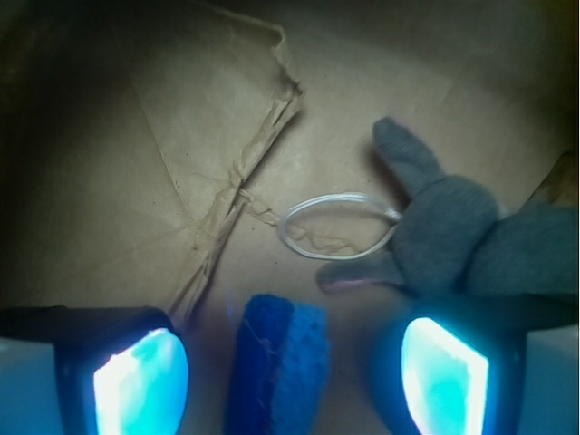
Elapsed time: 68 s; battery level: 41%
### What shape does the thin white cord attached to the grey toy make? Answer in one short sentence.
The white cord makes an oval loop.

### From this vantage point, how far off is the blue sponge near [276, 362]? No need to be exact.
80 mm

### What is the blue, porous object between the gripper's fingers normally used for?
Cleaning or scrubbing

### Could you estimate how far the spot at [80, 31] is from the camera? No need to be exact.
102 mm

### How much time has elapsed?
68 s

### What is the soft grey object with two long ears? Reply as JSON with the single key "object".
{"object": "stuffed toy rabbit"}

